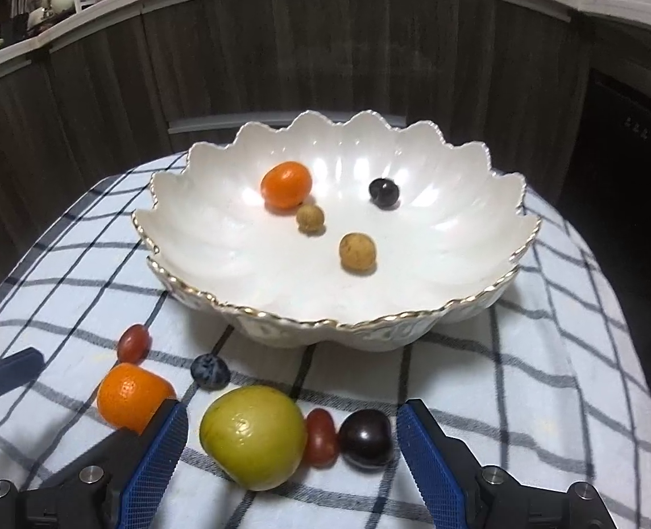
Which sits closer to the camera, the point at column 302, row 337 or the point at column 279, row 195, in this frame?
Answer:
The point at column 302, row 337 is nearer.
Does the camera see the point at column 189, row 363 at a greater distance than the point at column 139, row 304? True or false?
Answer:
False.
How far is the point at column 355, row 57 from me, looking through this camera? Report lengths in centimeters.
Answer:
It's roughly 63.8 centimetres from the lens.
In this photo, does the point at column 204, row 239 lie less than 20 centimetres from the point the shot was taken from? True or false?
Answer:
False.
